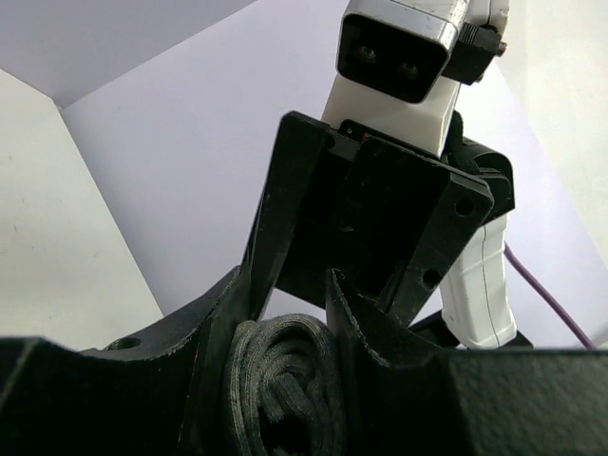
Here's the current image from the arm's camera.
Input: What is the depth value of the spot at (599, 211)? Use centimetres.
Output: 81.0 centimetres
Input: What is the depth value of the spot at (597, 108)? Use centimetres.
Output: 83.2 centimetres
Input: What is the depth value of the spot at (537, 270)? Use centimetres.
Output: 76.1 centimetres
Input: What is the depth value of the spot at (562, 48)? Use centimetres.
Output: 84.2 centimetres
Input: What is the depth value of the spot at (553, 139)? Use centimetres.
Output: 82.3 centimetres
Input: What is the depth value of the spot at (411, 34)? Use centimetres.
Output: 12.9 centimetres
